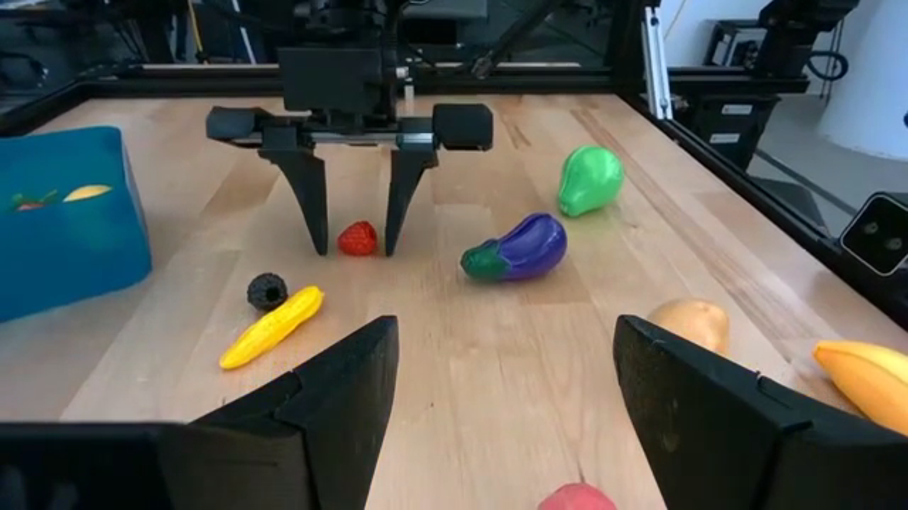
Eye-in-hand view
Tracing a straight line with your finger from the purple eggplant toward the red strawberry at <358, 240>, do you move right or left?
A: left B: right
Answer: A
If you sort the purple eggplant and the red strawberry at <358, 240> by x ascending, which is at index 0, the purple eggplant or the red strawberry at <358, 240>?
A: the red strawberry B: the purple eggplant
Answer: A
